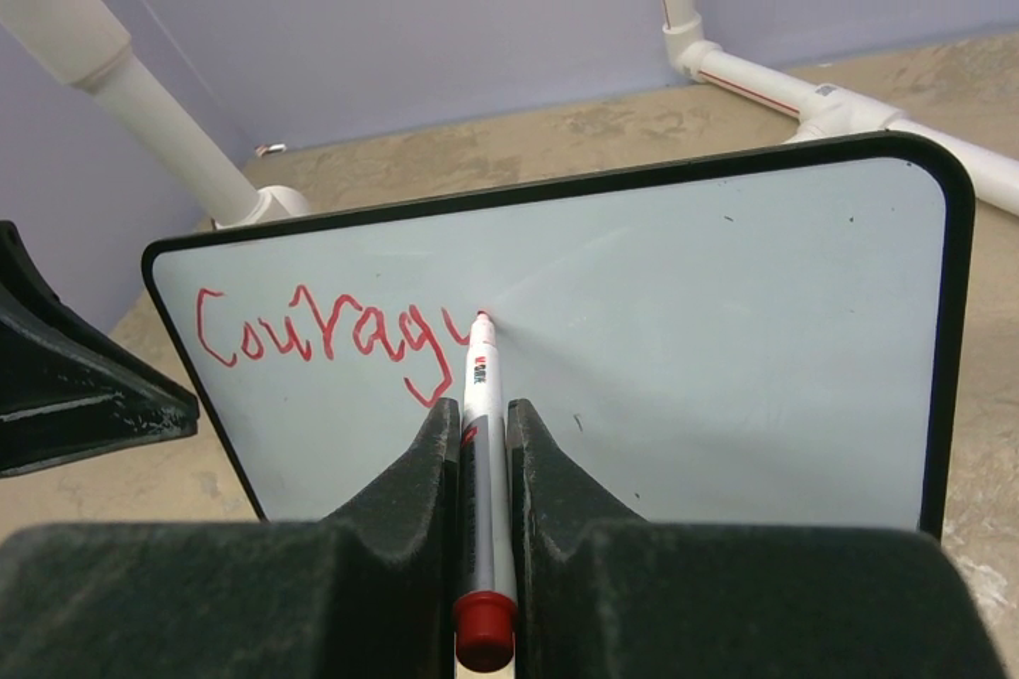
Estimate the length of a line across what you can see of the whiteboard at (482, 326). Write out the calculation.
True size ≈ 29.4 cm
Opposite edges: (166, 320), (958, 336)
Apparent size = √((958 − 166)² + (336 − 320)²) = 792 px
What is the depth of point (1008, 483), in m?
0.273
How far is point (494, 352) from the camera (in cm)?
18.0
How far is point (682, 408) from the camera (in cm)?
19.8
